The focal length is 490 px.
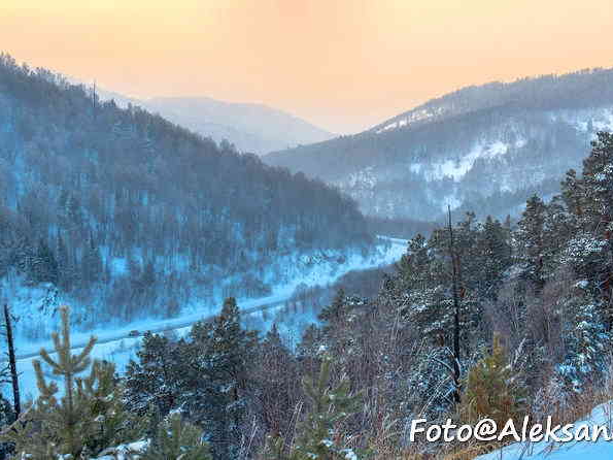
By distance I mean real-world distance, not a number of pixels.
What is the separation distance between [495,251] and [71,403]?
87.5 ft

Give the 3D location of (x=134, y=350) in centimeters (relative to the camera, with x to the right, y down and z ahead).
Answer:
(-1913, 1342, 5557)

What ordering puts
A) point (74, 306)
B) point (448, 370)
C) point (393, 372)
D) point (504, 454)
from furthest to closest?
point (74, 306)
point (448, 370)
point (393, 372)
point (504, 454)

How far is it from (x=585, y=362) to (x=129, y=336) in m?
59.8

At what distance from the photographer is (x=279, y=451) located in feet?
11.2

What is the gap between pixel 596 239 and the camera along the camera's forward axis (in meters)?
18.7

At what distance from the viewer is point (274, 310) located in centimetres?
7484

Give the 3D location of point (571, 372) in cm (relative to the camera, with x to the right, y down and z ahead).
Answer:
(848, 457, 1521)

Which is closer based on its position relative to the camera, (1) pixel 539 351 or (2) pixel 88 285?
(1) pixel 539 351

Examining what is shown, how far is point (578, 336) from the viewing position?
16084mm

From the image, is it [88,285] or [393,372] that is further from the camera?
[88,285]

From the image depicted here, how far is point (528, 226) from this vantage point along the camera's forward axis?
24670 millimetres

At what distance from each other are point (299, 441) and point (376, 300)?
27.1 m

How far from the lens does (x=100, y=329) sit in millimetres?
71006

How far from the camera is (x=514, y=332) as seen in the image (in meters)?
21.6

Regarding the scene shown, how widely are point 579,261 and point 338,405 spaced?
60.5 ft

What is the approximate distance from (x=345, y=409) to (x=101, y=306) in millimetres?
78126

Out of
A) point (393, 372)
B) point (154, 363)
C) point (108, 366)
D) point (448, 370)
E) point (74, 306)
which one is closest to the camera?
point (108, 366)

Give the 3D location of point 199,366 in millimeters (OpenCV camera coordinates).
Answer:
(-4620, 5929, 21448)

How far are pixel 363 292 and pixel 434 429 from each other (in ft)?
200

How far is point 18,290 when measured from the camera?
69152 mm

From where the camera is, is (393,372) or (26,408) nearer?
(26,408)

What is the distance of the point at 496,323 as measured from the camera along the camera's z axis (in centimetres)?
2129
